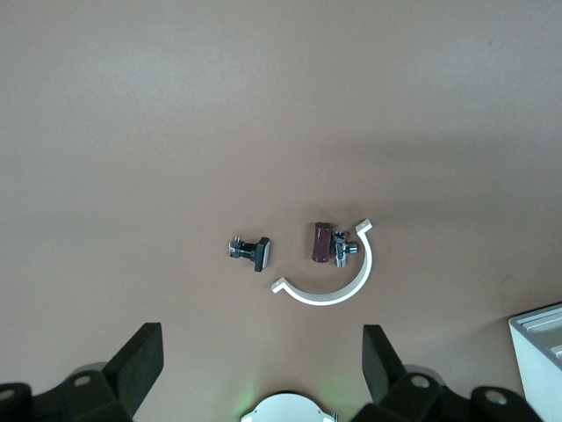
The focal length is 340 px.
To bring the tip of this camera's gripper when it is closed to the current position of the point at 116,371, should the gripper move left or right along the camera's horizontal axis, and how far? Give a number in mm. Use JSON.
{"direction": "left", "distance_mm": 47}

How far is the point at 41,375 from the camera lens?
2.169 feet

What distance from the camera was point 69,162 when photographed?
0.533m

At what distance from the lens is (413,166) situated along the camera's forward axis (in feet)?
1.735

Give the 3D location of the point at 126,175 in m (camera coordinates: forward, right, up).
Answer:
(0.539, -0.249, 0.063)

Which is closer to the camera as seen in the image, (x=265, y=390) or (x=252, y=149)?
(x=252, y=149)

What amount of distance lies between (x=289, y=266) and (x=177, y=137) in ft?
0.907

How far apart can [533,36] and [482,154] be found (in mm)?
168

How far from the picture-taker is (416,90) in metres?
0.495

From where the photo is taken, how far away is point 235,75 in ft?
1.613

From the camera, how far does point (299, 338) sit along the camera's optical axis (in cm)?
62.8

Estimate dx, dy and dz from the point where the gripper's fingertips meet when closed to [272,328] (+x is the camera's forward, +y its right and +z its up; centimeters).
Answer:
(45.8, -1.0, -14.5)

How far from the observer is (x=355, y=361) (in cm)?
64.2

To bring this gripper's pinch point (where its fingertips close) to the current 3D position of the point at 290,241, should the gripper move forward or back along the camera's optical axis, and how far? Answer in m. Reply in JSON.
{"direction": "forward", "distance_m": 0.405}

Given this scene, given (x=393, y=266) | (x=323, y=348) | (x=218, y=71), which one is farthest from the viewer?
(x=323, y=348)

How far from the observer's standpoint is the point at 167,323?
622mm

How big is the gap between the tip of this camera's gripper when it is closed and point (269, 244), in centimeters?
39.7

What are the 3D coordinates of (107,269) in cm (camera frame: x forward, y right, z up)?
(59.0, -30.7, -9.5)

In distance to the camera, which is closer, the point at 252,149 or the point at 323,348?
the point at 252,149

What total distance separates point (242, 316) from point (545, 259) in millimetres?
533

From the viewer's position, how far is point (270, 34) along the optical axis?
0.475 metres

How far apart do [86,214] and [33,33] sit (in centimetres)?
27.0

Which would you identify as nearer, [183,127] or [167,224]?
[183,127]

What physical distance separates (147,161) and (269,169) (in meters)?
0.192

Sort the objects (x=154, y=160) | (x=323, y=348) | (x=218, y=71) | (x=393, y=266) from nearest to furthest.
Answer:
1. (x=218, y=71)
2. (x=154, y=160)
3. (x=393, y=266)
4. (x=323, y=348)

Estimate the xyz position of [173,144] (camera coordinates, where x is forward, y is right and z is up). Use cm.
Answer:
(52.4, -17.0, 10.8)

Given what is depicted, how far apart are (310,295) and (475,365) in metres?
0.354
